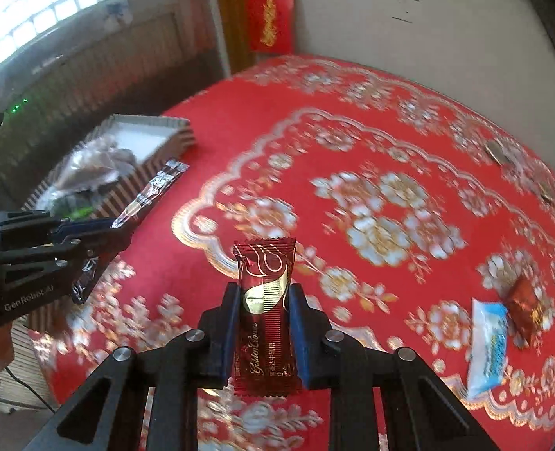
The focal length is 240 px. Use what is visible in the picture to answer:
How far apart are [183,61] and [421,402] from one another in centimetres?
77.2

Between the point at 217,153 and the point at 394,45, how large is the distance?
1.667 ft

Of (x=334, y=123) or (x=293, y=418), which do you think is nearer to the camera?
(x=293, y=418)

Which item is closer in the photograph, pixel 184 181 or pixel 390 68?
pixel 184 181

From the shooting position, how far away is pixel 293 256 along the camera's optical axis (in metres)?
0.126

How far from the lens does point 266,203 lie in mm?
236

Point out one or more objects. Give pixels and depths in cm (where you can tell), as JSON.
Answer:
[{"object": "red cloth", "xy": [402, 107], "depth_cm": 35.3}, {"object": "little red foil-wrapped candy", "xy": [525, 309]}]

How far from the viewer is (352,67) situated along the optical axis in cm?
47.3

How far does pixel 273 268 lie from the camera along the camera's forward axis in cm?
12.1

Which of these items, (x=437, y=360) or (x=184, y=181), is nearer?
(x=437, y=360)

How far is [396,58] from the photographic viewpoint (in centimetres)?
42.8

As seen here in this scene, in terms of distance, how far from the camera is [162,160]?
261 millimetres

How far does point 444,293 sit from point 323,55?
2.101ft

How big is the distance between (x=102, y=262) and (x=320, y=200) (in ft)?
0.664

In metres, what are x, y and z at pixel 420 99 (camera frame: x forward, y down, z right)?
(0.379, -0.256, 0.294)

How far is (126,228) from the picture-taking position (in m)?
0.155

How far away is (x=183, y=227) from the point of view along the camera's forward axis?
0.737ft

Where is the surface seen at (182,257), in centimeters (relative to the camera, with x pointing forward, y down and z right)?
(20.6, 2.9, -8.6)
